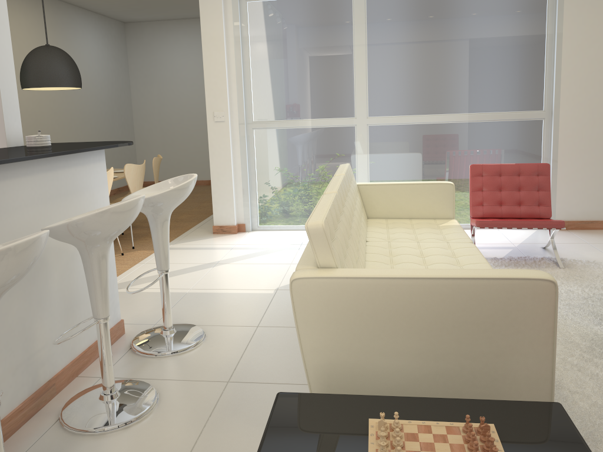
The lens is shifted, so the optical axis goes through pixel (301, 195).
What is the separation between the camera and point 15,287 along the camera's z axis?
234cm

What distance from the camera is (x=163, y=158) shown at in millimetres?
10398

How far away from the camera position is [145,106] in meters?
10.3

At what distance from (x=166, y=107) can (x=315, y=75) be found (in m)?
5.27

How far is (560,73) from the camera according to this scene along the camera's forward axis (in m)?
5.36

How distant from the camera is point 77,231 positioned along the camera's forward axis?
7.06 feet

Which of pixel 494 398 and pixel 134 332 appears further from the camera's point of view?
pixel 134 332

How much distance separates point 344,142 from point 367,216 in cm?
163

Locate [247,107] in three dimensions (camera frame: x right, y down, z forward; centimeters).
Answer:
(-61, -99, 591)

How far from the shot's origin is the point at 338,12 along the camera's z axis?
18.4 ft

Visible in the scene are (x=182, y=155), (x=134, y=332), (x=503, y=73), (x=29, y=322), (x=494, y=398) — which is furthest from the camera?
(x=182, y=155)

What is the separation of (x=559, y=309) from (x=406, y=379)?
1955 mm

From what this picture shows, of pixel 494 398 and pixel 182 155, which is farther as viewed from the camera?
pixel 182 155

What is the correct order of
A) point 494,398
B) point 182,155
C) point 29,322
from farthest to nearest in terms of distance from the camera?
point 182,155
point 29,322
point 494,398

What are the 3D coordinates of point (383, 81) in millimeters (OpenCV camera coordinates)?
(894, -1238, 5673)

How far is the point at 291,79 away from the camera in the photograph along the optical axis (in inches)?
228

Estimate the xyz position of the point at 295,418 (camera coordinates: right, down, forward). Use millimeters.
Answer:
(-19, 692, 1617)

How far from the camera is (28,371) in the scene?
243 centimetres

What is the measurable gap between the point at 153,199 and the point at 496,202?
10.6 feet

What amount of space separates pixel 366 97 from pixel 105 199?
3384 mm

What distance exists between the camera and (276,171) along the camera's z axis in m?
5.99

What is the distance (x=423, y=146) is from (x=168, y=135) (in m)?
6.10

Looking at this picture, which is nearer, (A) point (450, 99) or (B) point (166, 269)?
(B) point (166, 269)
